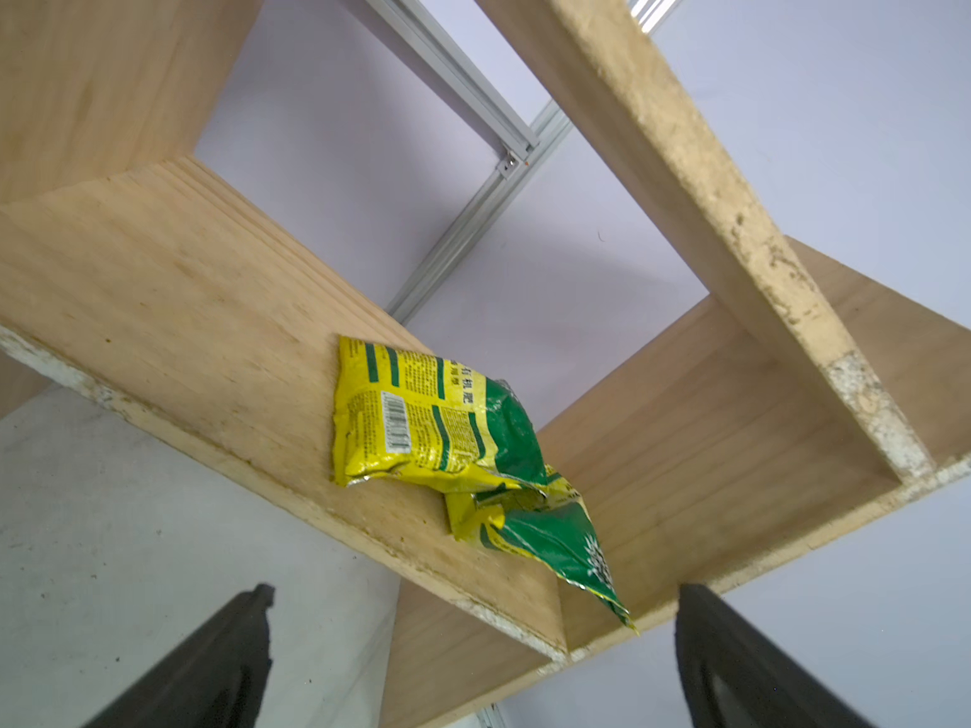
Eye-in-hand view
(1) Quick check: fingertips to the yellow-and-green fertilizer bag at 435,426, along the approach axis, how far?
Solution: ~15.5cm
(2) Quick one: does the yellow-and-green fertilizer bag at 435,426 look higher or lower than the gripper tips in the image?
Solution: Higher
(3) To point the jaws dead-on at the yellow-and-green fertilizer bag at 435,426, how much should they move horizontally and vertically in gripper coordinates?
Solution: Left 2.2cm, then down 5.7cm
